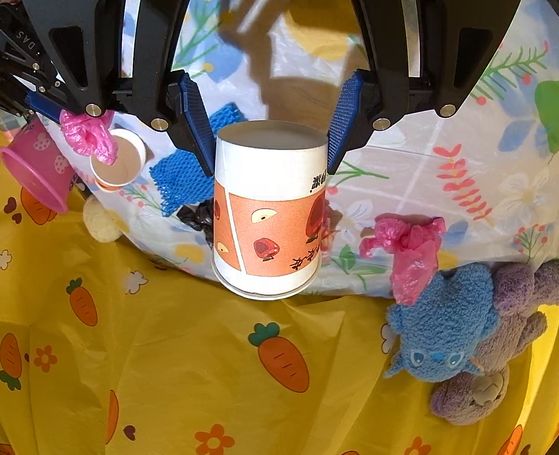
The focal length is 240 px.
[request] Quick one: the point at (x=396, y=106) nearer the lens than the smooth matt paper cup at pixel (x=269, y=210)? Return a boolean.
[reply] true
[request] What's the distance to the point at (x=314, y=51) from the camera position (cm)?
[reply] 13.4 cm
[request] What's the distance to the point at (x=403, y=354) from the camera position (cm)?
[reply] 32.6 cm
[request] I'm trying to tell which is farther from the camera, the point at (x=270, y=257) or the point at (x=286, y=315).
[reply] the point at (x=286, y=315)
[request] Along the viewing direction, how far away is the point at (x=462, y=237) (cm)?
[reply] 23.7 cm
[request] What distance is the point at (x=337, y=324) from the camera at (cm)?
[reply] 37.9 cm
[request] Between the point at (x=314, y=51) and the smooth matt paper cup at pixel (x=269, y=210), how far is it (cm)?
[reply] 12.7 cm
